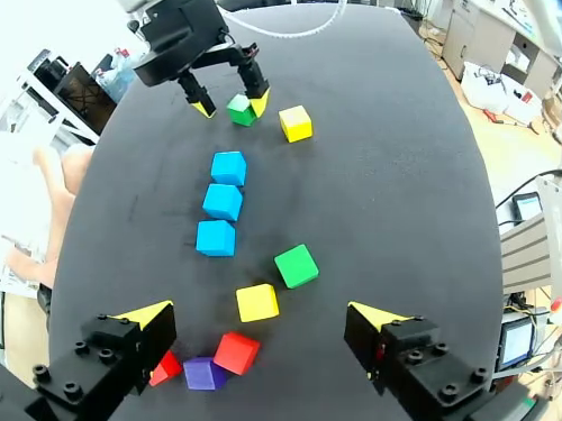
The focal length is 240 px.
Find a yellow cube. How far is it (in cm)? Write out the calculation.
Location: (257, 302)
Edge pixels: (254, 285), (261, 321)
Span in the image = sqrt((261 - 254)^2 + (321 - 285)^2) = 37 px
Physical span: about 3.2 cm
Distance from the camera = focal length * physical span / span in the image = 240 * 3.2 / 37 = 20.8 cm
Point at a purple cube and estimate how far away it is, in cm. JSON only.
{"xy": [204, 373], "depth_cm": 18.4}
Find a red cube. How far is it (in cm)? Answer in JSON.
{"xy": [236, 353], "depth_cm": 18.5}
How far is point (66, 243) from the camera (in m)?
0.322
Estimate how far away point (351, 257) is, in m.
0.221
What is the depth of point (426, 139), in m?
0.242
